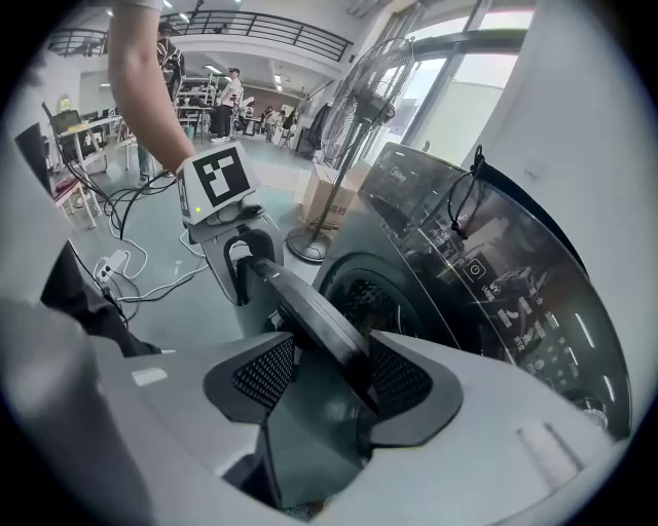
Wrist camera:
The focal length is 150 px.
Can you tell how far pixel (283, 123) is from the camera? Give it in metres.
It's roughly 3.095 m from the lens.
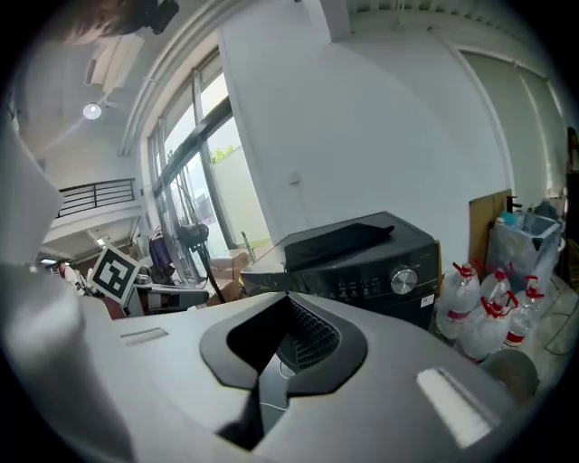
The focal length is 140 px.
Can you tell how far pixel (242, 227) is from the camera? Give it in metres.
It's roughly 1.742 m from the lens.
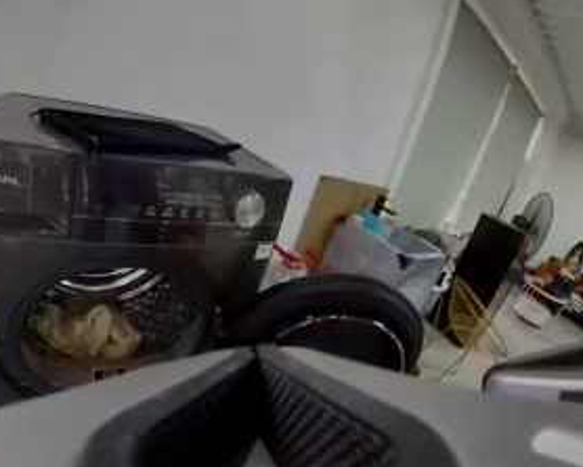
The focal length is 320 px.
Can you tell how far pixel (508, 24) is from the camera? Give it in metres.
It's roughly 2.176 m from the lens.
